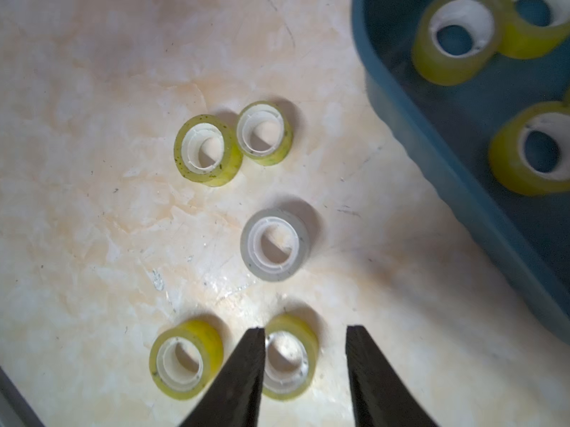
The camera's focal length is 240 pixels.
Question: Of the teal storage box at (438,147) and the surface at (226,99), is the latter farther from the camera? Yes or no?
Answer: Yes.

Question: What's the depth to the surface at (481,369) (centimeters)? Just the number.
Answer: 14.3

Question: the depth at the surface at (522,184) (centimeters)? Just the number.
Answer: 13.2

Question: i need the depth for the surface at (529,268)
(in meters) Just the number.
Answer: 0.089

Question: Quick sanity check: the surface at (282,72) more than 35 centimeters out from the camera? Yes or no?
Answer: No.

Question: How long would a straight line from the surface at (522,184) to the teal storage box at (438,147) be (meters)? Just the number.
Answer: 0.082

